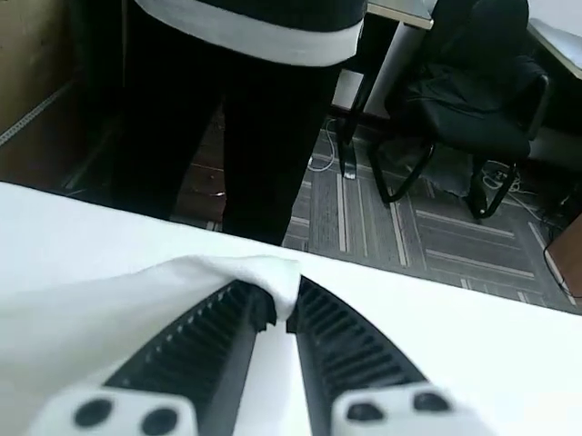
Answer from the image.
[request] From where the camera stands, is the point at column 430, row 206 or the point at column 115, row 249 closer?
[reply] The point at column 115, row 249.
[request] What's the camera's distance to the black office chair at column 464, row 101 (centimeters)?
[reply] Approx. 159 cm.
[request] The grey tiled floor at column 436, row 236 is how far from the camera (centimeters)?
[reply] Approx. 170 cm.
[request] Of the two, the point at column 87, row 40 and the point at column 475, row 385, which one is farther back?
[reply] The point at column 87, row 40.
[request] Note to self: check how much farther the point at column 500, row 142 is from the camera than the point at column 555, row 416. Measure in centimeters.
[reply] Approx. 113 cm.
